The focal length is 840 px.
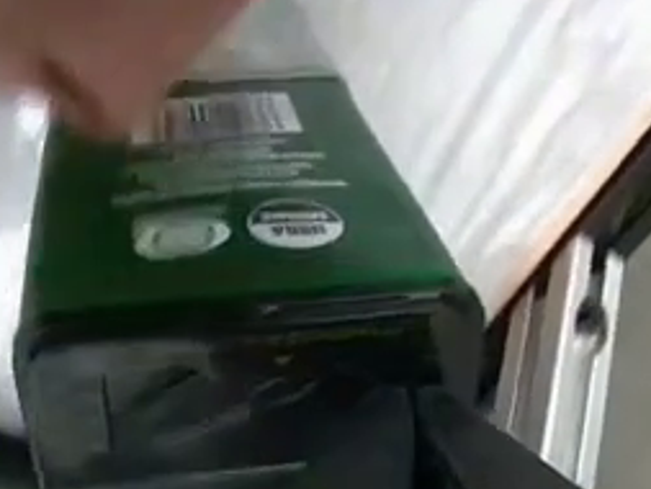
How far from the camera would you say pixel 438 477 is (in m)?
0.082

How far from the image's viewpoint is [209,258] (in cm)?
10.1

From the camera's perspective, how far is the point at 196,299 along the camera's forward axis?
9.3cm

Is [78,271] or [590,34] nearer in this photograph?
[78,271]

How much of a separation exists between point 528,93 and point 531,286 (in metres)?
0.055

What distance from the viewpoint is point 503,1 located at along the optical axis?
17.6 cm

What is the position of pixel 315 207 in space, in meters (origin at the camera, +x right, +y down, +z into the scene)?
(-0.001, -0.005, 0.116)

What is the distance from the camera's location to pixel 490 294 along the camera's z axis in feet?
0.715

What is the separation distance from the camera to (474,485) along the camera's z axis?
75 mm

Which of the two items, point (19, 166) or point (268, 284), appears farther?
point (19, 166)

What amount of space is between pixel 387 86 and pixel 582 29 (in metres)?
0.045

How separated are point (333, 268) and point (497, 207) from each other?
4.44 inches

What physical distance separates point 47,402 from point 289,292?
0.096ft

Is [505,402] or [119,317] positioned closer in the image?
[119,317]

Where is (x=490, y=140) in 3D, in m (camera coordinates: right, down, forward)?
(0.038, -0.024, 0.194)

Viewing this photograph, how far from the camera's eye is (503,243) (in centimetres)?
21.0

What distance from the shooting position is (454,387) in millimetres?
101
